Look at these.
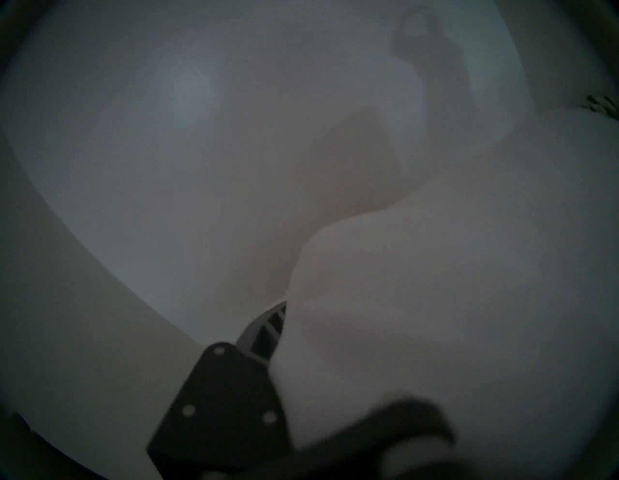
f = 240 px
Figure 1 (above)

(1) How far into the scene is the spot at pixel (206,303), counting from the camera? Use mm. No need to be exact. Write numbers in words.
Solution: Three hundred seventy-seven millimetres
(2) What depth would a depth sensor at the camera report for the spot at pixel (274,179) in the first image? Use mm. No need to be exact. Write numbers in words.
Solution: Three hundred fifty millimetres
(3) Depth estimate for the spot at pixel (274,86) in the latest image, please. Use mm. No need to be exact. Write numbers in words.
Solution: Three hundred ten millimetres
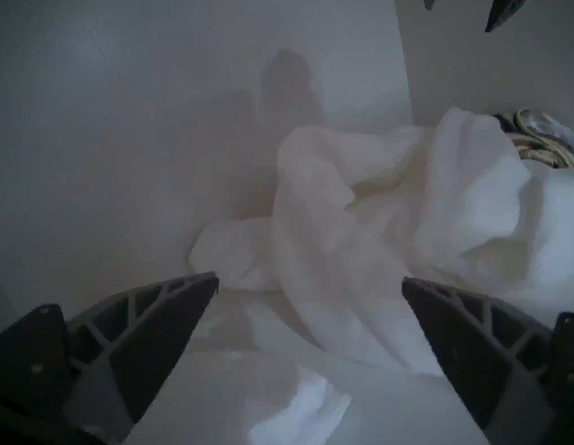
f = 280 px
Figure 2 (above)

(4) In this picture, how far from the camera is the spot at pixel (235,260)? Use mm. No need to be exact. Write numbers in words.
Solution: Four hundred one millimetres
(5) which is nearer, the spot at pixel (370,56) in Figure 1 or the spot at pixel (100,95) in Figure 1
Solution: The spot at pixel (100,95) in Figure 1
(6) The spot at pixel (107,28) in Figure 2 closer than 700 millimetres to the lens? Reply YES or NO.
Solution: YES
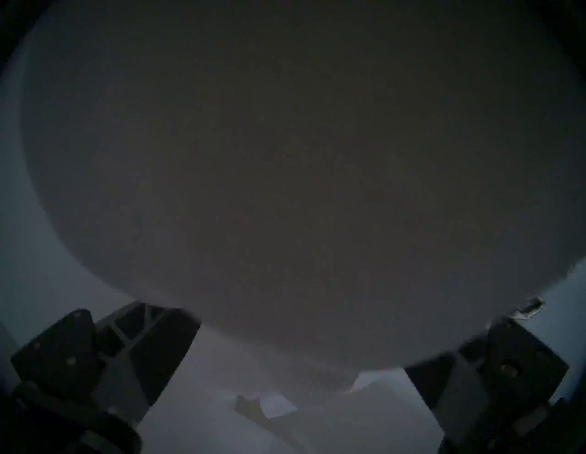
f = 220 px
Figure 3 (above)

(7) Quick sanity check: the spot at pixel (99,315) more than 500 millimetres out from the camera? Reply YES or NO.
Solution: NO
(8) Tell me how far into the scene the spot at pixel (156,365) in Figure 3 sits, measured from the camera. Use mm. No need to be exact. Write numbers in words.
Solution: Sixty-five millimetres
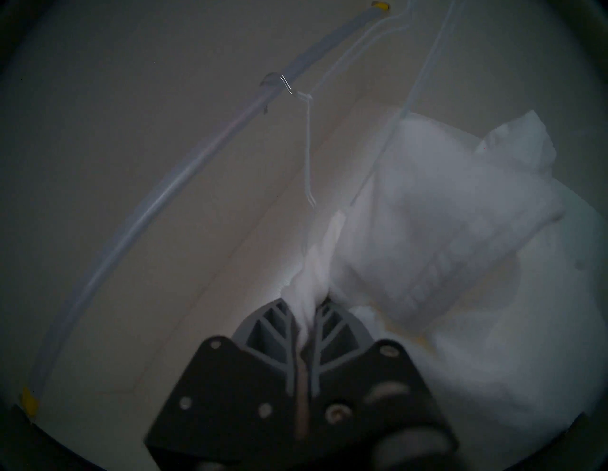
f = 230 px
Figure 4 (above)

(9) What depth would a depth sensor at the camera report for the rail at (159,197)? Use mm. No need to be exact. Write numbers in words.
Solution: Two hundred thirty-eight millimetres
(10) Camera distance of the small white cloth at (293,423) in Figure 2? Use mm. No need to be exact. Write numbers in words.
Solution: One hundred seventy millimetres
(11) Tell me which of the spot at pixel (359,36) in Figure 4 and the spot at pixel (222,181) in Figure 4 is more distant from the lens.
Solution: The spot at pixel (359,36) in Figure 4
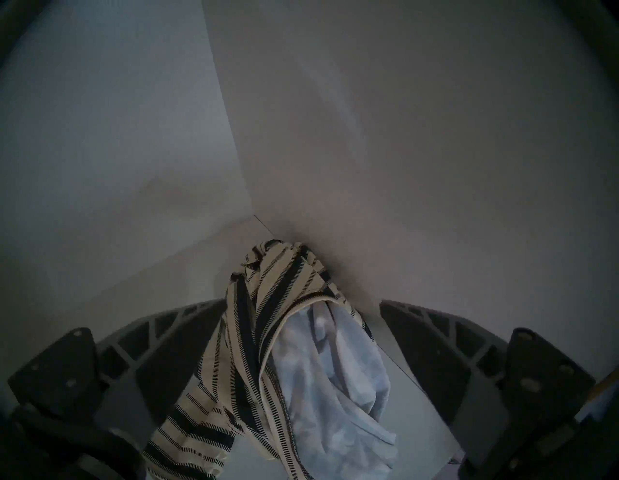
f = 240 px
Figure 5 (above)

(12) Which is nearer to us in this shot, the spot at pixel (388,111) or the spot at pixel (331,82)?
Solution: The spot at pixel (388,111)
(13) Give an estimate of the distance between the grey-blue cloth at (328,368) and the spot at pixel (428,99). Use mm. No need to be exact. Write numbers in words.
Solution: Two hundred thirty-three millimetres
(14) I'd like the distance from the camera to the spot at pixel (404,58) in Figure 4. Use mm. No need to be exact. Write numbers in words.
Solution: Five hundred fifteen millimetres
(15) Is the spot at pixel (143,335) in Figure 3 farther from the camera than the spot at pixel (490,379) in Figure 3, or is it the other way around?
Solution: The spot at pixel (143,335) in Figure 3
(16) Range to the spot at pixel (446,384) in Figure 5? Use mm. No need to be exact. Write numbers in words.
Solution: Sixty-four millimetres
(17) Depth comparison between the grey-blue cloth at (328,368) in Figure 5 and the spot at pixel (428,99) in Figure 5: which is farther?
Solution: The grey-blue cloth at (328,368) in Figure 5
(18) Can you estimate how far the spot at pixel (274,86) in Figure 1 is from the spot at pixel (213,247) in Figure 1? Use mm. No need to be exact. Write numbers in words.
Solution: Two hundred fifty millimetres
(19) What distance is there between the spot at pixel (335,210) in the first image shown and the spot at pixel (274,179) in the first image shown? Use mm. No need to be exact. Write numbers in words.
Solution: One hundred thirteen millimetres
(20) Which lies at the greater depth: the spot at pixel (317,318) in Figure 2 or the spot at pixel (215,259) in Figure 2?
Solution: The spot at pixel (215,259) in Figure 2
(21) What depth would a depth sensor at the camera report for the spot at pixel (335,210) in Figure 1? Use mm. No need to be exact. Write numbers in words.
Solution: Three hundred ninety-six millimetres
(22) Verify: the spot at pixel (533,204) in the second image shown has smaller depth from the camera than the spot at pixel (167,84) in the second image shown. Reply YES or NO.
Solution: YES
